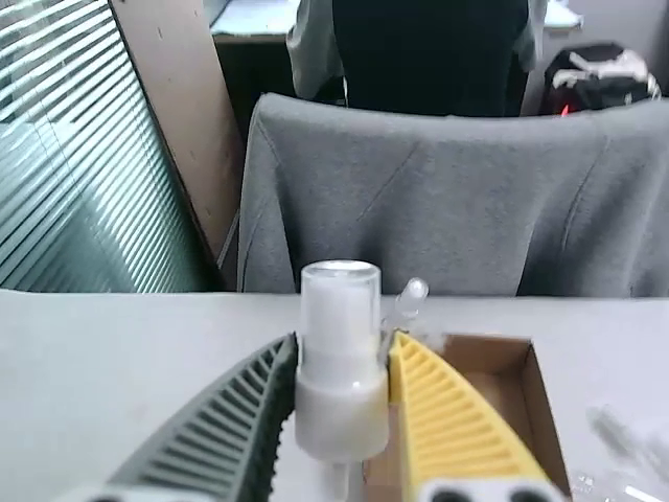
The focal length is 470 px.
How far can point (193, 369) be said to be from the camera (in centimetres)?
53.1

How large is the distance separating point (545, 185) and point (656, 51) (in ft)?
5.24

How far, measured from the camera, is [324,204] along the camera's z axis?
556 mm

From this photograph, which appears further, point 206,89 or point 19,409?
point 206,89

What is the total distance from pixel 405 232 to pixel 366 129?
129 mm

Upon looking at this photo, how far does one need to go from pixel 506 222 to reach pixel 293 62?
1.815 feet

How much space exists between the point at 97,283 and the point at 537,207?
790mm

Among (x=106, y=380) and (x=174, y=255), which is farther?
(x=174, y=255)

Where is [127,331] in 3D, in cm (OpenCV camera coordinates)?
(-25.8, 9.7, 58.4)

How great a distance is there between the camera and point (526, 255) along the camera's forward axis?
55.3 cm

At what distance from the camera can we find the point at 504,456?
8.2 centimetres

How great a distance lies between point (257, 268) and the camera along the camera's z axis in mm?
584

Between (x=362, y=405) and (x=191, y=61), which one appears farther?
(x=191, y=61)

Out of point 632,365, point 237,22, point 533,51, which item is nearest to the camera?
point 632,365

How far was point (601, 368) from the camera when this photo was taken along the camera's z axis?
494 millimetres

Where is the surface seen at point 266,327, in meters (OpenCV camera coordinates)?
(-0.084, 0.091, 0.564)

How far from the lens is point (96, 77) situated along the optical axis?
85.0 centimetres

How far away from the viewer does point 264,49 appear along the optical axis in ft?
4.14

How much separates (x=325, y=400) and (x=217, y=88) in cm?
127.4

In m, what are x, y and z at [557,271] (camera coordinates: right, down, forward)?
(0.268, 0.023, 0.574)

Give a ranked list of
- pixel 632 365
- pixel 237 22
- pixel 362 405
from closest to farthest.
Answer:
pixel 362 405, pixel 632 365, pixel 237 22

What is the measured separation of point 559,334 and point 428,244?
0.580 ft

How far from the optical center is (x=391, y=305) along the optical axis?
579mm
